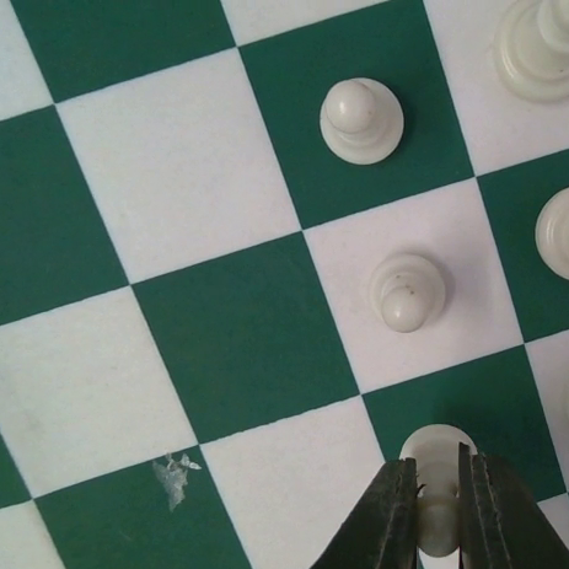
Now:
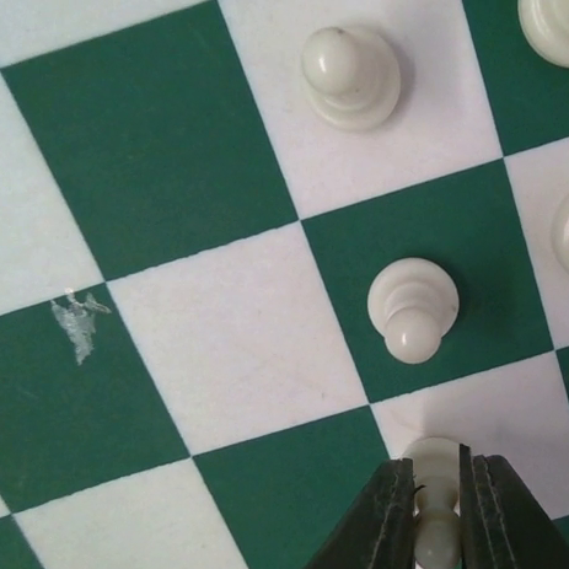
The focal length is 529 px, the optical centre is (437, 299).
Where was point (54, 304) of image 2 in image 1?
[155, 462]
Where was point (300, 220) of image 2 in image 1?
[361, 394]
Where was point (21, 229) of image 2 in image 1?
[134, 404]
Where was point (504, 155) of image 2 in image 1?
[524, 341]
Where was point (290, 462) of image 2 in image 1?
out of view
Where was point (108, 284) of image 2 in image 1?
[201, 446]
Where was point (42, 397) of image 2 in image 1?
[138, 539]
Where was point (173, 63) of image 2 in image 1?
[266, 278]
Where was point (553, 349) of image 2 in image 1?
[566, 491]
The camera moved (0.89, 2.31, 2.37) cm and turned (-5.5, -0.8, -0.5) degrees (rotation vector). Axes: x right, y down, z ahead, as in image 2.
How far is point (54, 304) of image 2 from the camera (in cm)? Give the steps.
In image 1: (155, 462)
Lens distortion: small
Without the rotation = (155, 462) rotated by (5.5, 0.8, 0.5) degrees = (170, 405)
Shift in x = 170 − 54 = 116 px
Pixels from centre = 170 − 437 = -267 px
Depth = (focal length × move right − pixels from centre × move ahead) ÷ shift = (529 × 0.89 − (-267) × 2.37) ÷ 116 = (470.81 − (-632.79)) ÷ 116 = 1103.6 ÷ 116 = 9.5 cm
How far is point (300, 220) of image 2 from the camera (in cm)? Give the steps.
In image 1: (361, 394)
Lens distortion: small
Without the rotation = (361, 394) rotated by (5.5, 0.8, 0.5) degrees = (369, 342)
Shift in y = 342 − 220 = 122 px
Pixels from centre = 342 − 299 = 43 px
Depth = (focal length × move down − pixels from centre × move ahead) ÷ shift = (529 × 2.31 − 43 × 2.37) ÷ 122 = (1221.99 − 101.91) ÷ 122 = 1120.08 ÷ 122 = 9.2 cm
